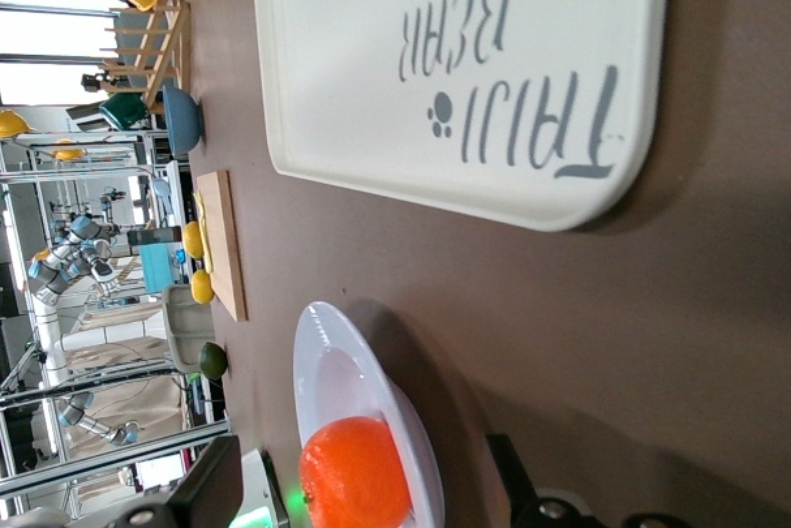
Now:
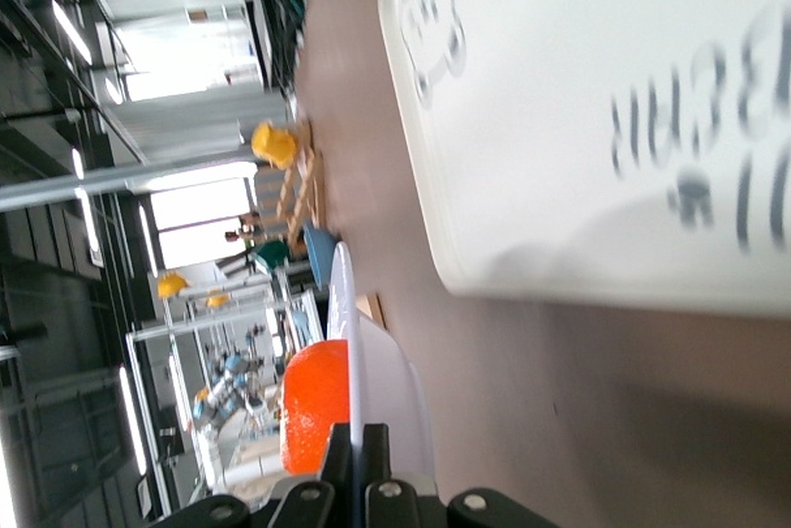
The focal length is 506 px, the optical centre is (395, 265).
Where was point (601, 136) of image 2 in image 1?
[395, 46]
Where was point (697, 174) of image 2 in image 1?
[446, 96]
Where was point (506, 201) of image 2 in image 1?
[328, 93]
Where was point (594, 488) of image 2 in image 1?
hidden
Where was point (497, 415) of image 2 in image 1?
[307, 293]
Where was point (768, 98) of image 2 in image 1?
[490, 44]
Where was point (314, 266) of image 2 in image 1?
[170, 131]
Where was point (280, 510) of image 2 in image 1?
on the gripper
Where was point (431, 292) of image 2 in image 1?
[270, 174]
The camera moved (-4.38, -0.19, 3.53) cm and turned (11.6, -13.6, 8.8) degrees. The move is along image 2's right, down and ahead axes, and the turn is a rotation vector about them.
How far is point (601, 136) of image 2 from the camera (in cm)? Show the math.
Match in image 1: (395, 46)
Lens distortion: small
Without the rotation = (395, 46) rotated by (-11.6, 13.6, -8.8) degrees = (488, 150)
Parallax in x = 488 - 601 = -113 px
Pixels from centre = 488 - 395 = 93 px
Depth = (focal length * move right - pixels from centre * move ahead) / parallax = (506 * (-4.38) - 93 * 3.53) / (-113) = (-2216.28 - 328.29) / (-113) = -2544.57 / (-113) = 22.5 cm
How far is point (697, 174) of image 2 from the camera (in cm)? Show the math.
Match in image 1: (446, 96)
Lens distortion: small
Without the rotation = (446, 96) rotated by (-11.6, 13.6, -8.8) degrees = (548, 184)
Parallax in x = 548 - 697 = -149 px
Pixels from centre = 548 - 395 = 153 px
Depth = (focal length * move right - pixels from centre * move ahead) / parallax = (506 * (-4.38) - 153 * 3.53) / (-149) = (-2216.28 - 540.09) / (-149) = -2756.37 / (-149) = 18.5 cm
